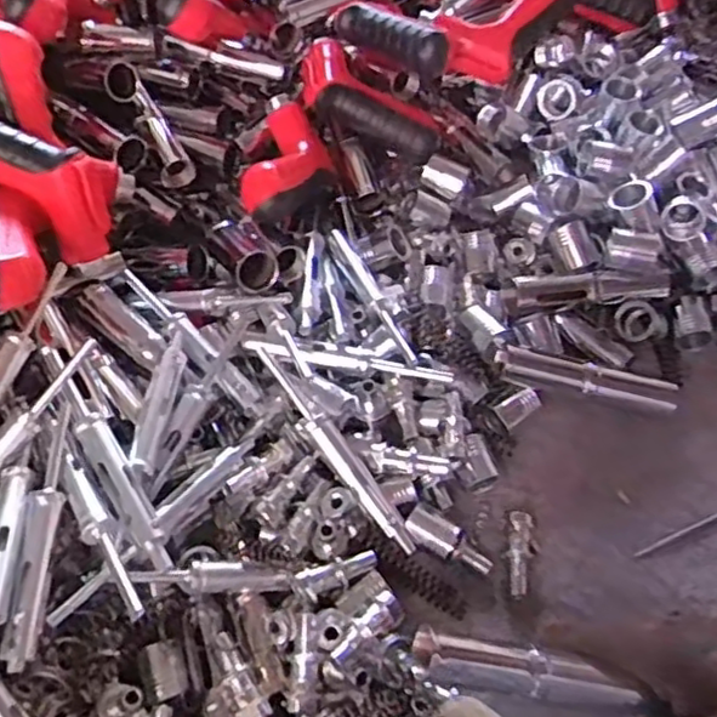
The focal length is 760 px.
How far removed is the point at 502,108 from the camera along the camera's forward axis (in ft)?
1.987

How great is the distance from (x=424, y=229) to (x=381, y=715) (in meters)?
0.358

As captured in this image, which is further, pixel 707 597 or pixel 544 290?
pixel 544 290

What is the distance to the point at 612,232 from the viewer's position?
0.552 m

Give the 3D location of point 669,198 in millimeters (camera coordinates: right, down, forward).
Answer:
(232, -120, 570)

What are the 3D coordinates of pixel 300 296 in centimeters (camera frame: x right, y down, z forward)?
(-4.1, -4.4, 54.0)

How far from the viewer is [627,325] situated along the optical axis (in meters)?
0.574

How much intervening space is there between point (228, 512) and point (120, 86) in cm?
35.5

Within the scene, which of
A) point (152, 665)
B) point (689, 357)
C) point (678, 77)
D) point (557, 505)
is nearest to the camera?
point (152, 665)

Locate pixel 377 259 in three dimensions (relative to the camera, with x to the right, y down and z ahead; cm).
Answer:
(1.5, -7.7, 59.2)

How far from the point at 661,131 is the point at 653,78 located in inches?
2.90

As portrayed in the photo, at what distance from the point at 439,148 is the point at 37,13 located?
1.060ft

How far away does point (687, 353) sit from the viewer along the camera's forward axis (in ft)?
1.859

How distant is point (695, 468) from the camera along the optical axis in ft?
1.710

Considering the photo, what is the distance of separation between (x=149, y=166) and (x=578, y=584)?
0.437m

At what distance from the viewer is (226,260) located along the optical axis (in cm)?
53.7

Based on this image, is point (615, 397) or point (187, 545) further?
point (615, 397)

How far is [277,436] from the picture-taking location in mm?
522

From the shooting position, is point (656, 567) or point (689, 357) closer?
point (656, 567)

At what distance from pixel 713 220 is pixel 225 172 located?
1.266ft

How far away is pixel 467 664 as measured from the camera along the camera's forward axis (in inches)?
15.00

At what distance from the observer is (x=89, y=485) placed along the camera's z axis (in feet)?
1.418

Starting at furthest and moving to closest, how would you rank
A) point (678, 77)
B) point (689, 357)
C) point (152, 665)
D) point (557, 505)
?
1. point (678, 77)
2. point (689, 357)
3. point (557, 505)
4. point (152, 665)
